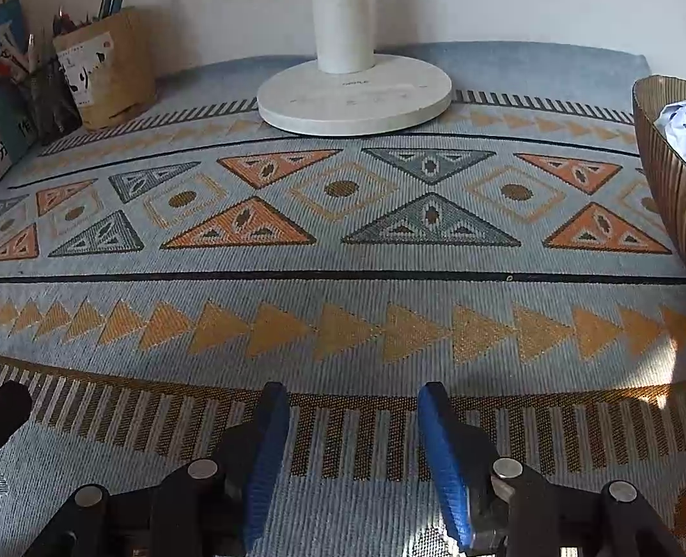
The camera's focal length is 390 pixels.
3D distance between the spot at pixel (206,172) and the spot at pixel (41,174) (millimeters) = 231
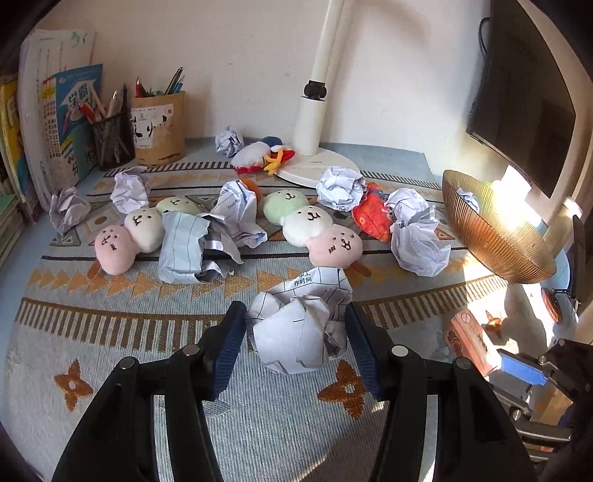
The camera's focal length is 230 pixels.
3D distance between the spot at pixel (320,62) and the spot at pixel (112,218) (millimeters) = 365
